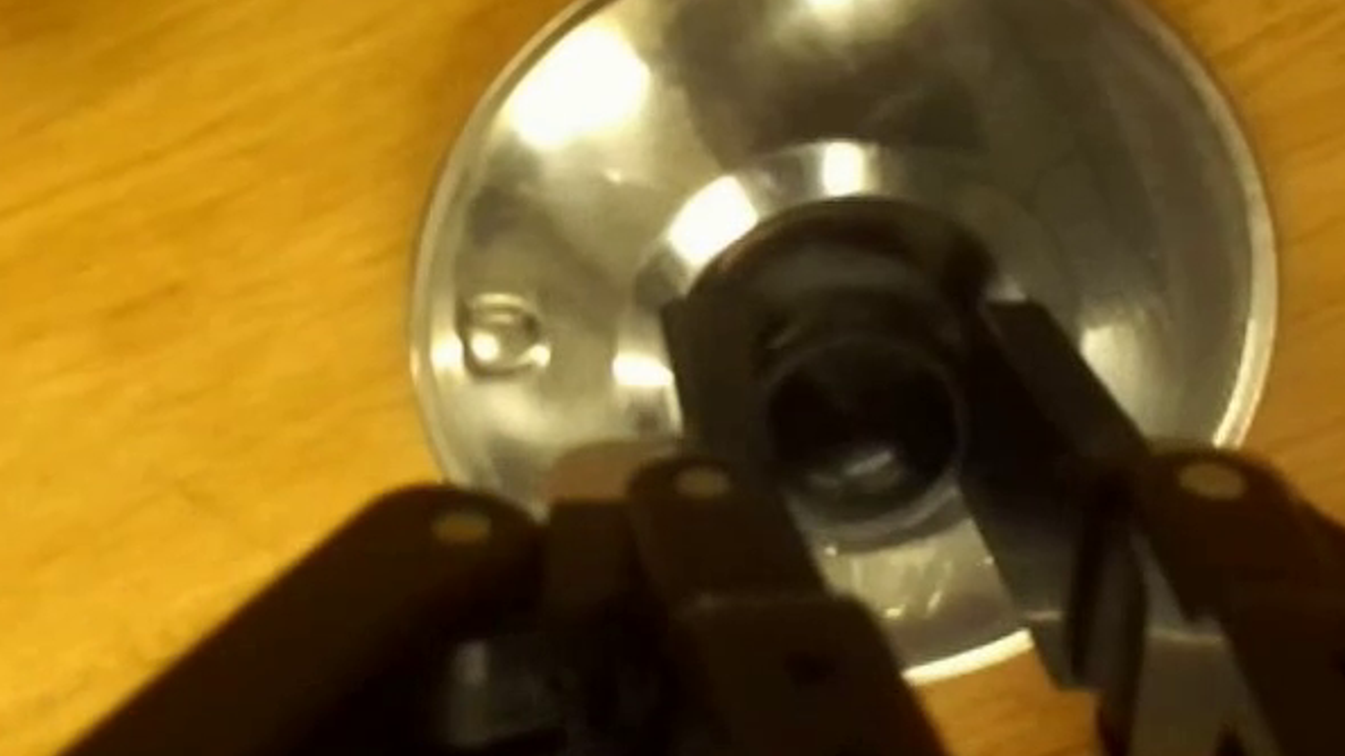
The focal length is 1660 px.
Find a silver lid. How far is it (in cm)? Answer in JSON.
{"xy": [861, 48], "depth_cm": 17.3}
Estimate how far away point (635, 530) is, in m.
0.122
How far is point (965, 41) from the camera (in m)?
0.172
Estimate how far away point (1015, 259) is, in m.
0.179
